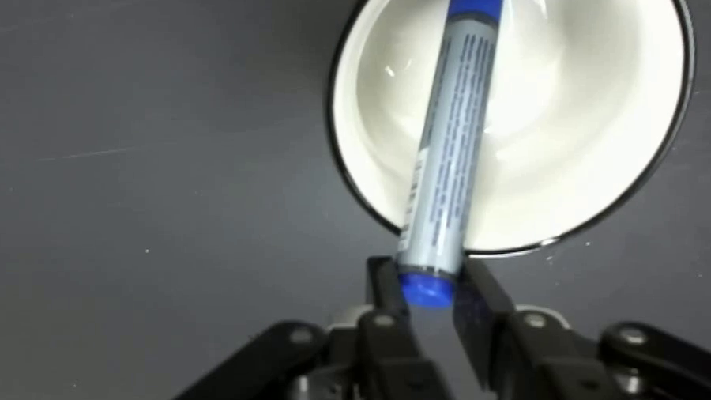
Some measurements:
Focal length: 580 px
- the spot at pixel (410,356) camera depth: 0.109 meters.
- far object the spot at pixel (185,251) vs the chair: Chair not found.
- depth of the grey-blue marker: 0.164 meters.
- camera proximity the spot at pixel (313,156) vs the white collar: Not in view.
